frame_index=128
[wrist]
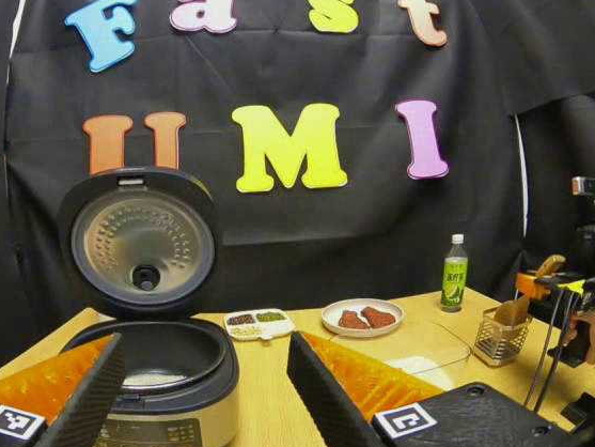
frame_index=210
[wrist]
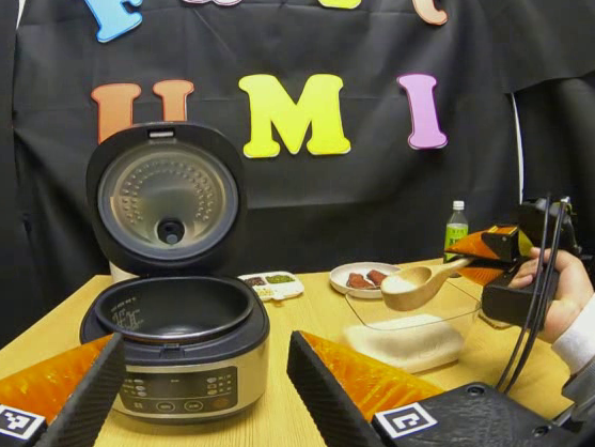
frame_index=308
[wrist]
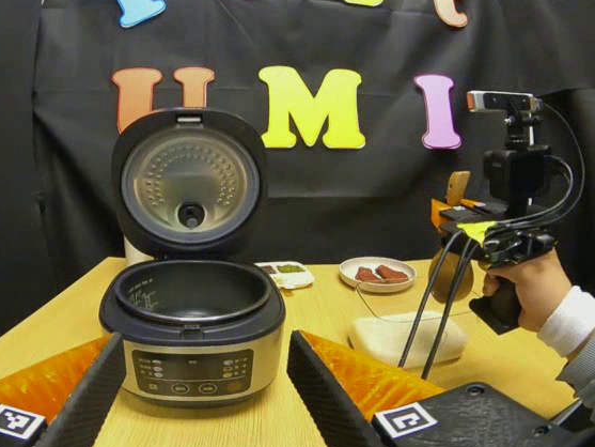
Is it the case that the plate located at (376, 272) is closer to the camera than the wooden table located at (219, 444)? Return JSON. {"estimate": false}
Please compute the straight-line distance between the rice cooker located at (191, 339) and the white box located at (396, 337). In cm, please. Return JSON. {"estimate_cm": 30.2}
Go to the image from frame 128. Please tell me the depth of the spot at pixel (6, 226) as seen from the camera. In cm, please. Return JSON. {"estimate_cm": 74.4}
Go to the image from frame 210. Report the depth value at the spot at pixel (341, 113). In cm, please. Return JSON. {"estimate_cm": 106.5}
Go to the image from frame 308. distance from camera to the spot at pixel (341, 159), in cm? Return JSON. {"estimate_cm": 108.7}
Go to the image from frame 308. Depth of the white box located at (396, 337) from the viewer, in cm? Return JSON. {"estimate_cm": 46.6}
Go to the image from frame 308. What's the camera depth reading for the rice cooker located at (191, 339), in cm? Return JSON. {"estimate_cm": 30.9}
